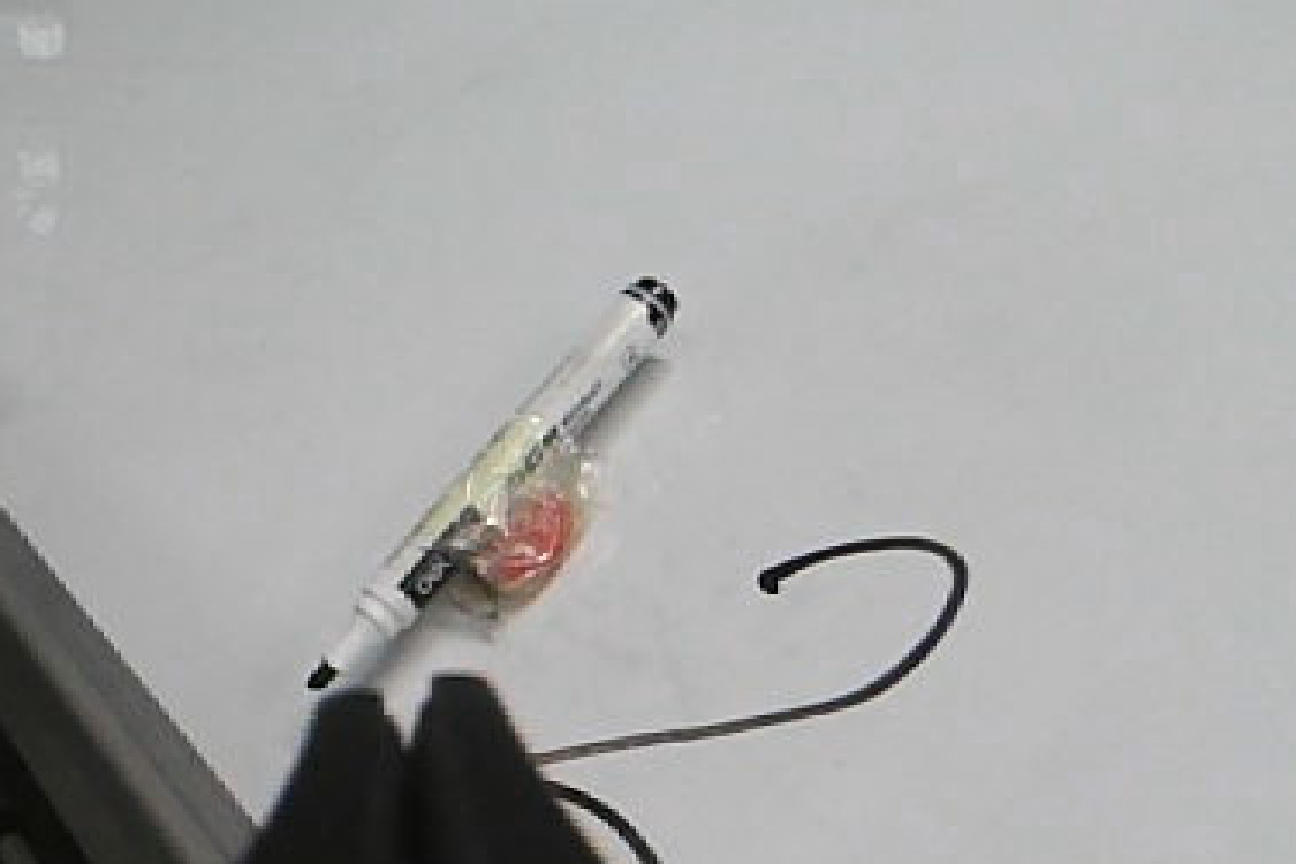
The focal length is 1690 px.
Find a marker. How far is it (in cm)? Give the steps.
Position in the image: (423, 565)
Endpoints: (315, 686), (666, 286)
Apparent size = sqrt((666 - 315)^2 + (686 - 286)^2) = 532 px
Real size: about 14.3 cm
Distance = focal length * real size / apparent size = 1690 * 14.3 / 532 = 45.4 cm
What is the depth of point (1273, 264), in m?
0.387
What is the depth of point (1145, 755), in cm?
32.1
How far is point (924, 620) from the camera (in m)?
0.364
